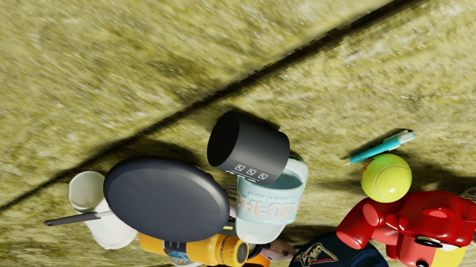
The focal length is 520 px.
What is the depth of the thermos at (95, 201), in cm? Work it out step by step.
Edges: (78, 174), (121, 247)
Physical span parallel to the image plane ≈ 16.2 cm
Span in pixels = √((121 − 78)² + (247 − 174)²) = 85 px
Depth = focal length × physical span / span in pixels = 520 × 16.2 / 85 = 99.1 cm
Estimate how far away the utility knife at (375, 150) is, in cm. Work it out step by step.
Edges: (344, 165), (413, 132)
Physical span parallel to the image plane ≈ 10.0 cm
Span in pixels = √((413 − 344)² + (165 − 132)²) = 76 px
Depth = focal length × physical span / span in pixels = 520 × 10.0 / 76 = 68.4 cm
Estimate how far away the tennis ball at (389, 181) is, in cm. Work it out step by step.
Edges: (360, 177), (412, 177)
Physical span parallel to the image plane ≈ 6.8 cm
Span in pixels = 412 − 360 = 52 px
Depth = focal length × physical span / span in pixels = 520 × 6.8 / 52 = 68.0 cm
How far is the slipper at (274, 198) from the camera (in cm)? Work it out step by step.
Edges: (301, 159), (241, 239)
Physical span parallel to the image plane ≈ 15.4 cm
Span in pixels = √((301 − 241)² + (239 − 159)²) = 100 px
Depth = focal length × physical span / span in pixels = 520 × 15.4 / 100 = 80.1 cm
